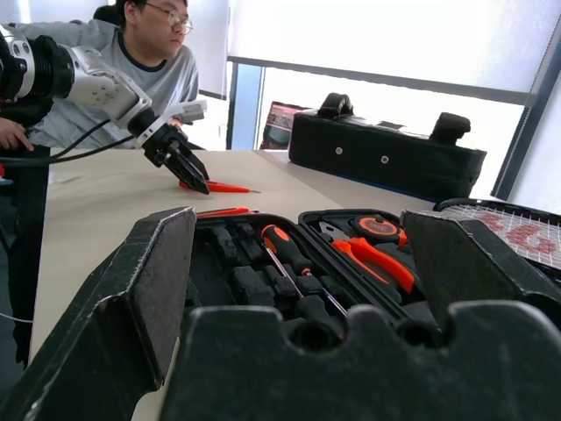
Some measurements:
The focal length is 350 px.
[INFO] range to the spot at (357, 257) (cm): 33.7
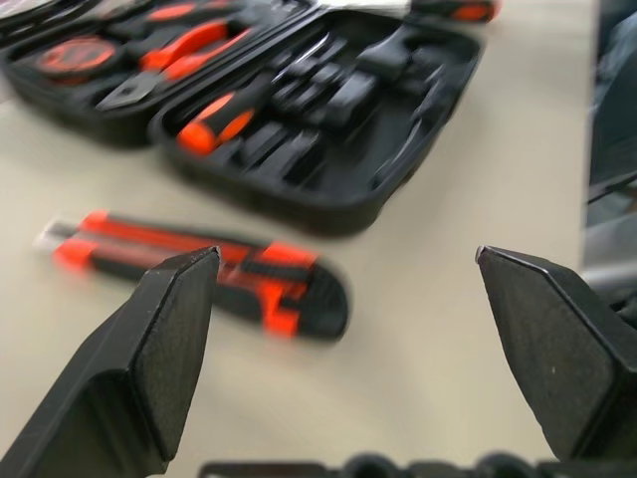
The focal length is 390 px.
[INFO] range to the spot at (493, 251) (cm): 9.3
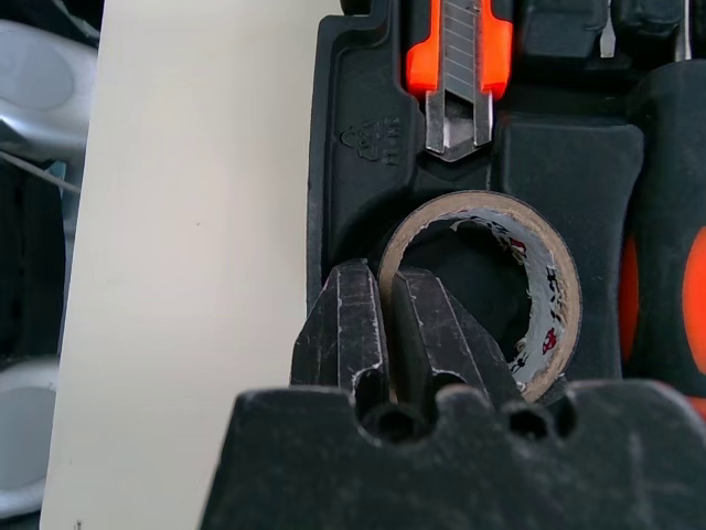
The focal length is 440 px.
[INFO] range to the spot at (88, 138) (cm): 13.6
